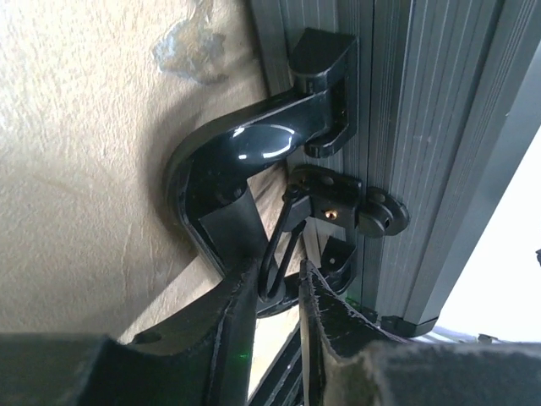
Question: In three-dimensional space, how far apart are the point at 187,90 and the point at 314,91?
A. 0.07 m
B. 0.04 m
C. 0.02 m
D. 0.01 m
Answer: B

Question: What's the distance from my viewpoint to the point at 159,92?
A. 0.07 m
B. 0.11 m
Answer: B

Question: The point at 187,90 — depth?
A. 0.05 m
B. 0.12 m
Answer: B

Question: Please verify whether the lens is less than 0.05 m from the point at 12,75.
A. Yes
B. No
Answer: B

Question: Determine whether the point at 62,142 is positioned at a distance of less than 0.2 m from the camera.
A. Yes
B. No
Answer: A

